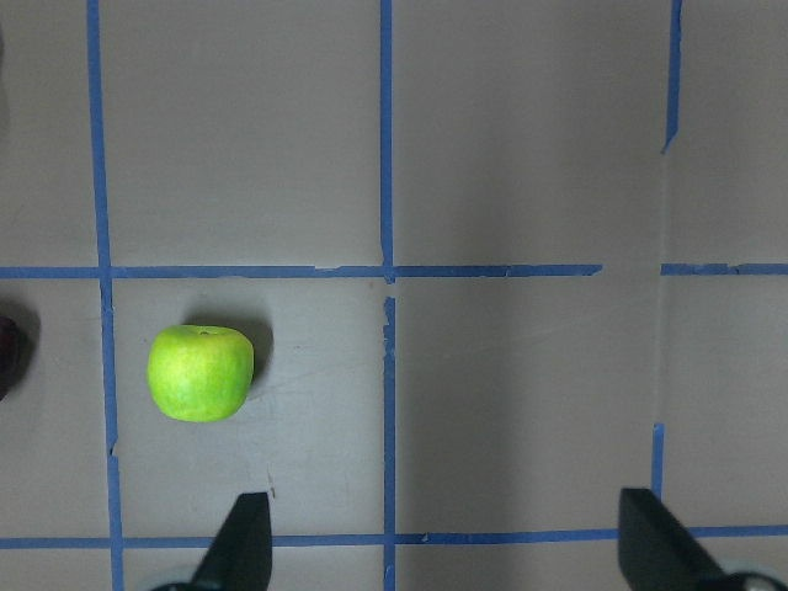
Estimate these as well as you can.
> Approach-axis distance from fingertips to the green apple near [201, 366], please.
a. 139.4 centimetres
b. 45.5 centimetres
c. 26.0 centimetres
d. 79.7 centimetres
c
> I'm aiming for the green apple near [201, 366]: left or right from here?
a. left
b. right
a
